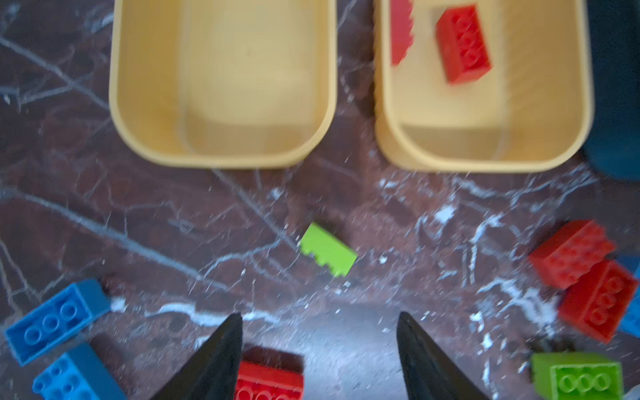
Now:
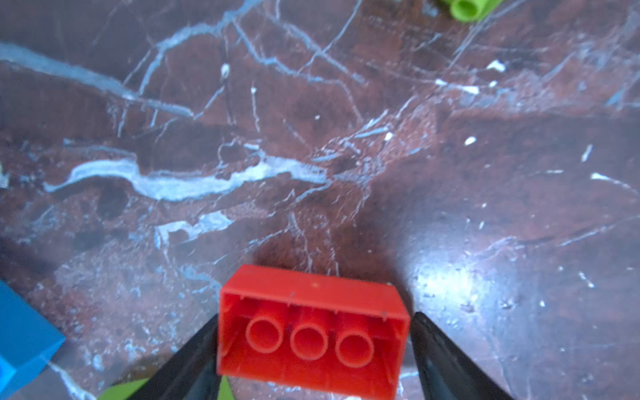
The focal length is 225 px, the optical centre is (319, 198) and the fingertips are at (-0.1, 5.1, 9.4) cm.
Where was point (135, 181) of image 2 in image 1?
[191, 315]
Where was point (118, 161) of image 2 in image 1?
[186, 305]
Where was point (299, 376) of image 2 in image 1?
out of view
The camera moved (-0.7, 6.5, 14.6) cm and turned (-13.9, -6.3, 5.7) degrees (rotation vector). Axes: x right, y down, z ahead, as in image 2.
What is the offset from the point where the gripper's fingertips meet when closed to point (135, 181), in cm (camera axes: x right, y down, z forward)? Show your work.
Match in image 1: (191, 315)
Lens distortion: small
With the camera's turn undone = (191, 315) rotated by (13.9, 6.3, -5.7) degrees = (239, 258)
Parallax in x = 239 - 135 = 104 px
Pixels from centre = 239 - 319 = -80 px
Depth = (focal length · move right - pixels from centre · move ahead) / parallax = (225 · (-0.7) - (-80) · 14.6) / 104 = (-157.5 - (-1168)) / 104 = 1010.5 / 104 = 9.7 cm
Right of the camera = (x - centre x) · depth / focal length = (135 - 319) · 9.7 / 225 = -7.9 cm
Down from the camera = (y - centre y) · depth / focal length = (181 - 198) · 9.7 / 225 = -0.7 cm
From the fingertips = (right, down, depth) - fingertips = (-7.9, -0.7, 9.7) - (-0.1, 5.1, 9.4) = (-7.8, -5.8, 0.3) cm
If I closed now, would that point be between the fingertips? no
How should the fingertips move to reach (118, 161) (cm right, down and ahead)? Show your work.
Match in image 1: (186, 305)
Lens distortion: small
With the camera's turn undone = (186, 305) rotated by (13.9, 6.3, -5.7) degrees = (234, 250)
Parallax in x = 234 - 118 = 116 px
Pixels from centre = 234 - 319 = -85 px
Depth = (focal length · move right - pixels from centre · move ahead) / parallax = (225 · (-0.7) - (-85) · 14.6) / 116 = (-157.5 - (-1241)) / 116 = 1083.5 / 116 = 9.3 cm
Right of the camera = (x - centre x) · depth / focal length = (118 - 319) · 9.3 / 225 = -8.3 cm
Down from the camera = (y - centre y) · depth / focal length = (161 - 198) · 9.3 / 225 = -1.5 cm
From the fingertips = (right, down, depth) - fingertips = (-8.3, -1.5, 9.3) - (-0.1, 5.1, 9.4) = (-8.2, -6.6, -0.1) cm
If I closed now, would that point be between the fingertips? no
